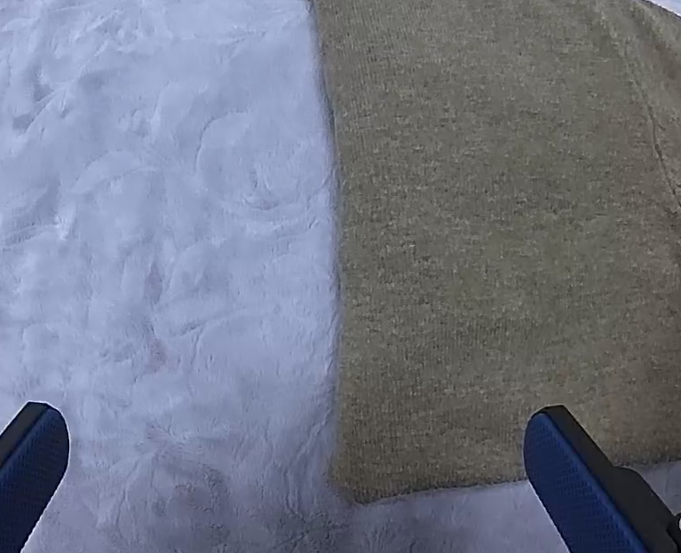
brown knit sweater in view	Yes
